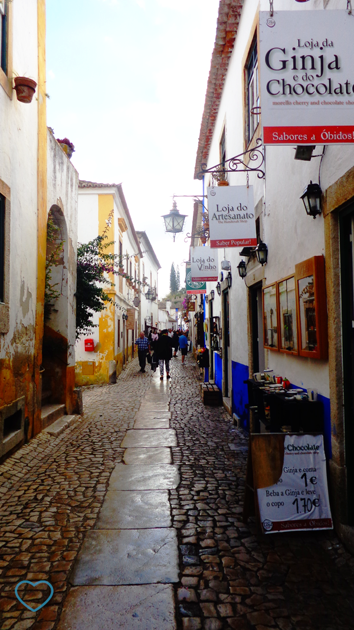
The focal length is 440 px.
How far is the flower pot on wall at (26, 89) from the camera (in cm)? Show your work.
Endpoints: (25, 77), (25, 103)
Actual size: about 32.0 cm
Size in pixels = 103 - 77 = 26 px
Distance = focal length * actual size / size in pixels = 440 * 32.0 / 26 = 541.5 cm
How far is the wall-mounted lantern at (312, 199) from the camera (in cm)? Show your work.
Endpoints: (310, 180), (310, 215)
Actual size: about 28.7 cm
Size in pixels = 215 - 180 = 35 px
Distance = focal length * actual size / size in pixels = 440 * 28.7 / 35 = 360.8 cm
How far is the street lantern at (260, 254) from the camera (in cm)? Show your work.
Endpoints: (260, 239), (266, 263)
Actual size: about 30.7 cm
Size in pixels = sqrt((266 - 260)^2 + (263 - 239)^2) = 25 px
Distance = focal length * actual size / size in pixels = 440 * 30.7 / 25 = 540.3 cm
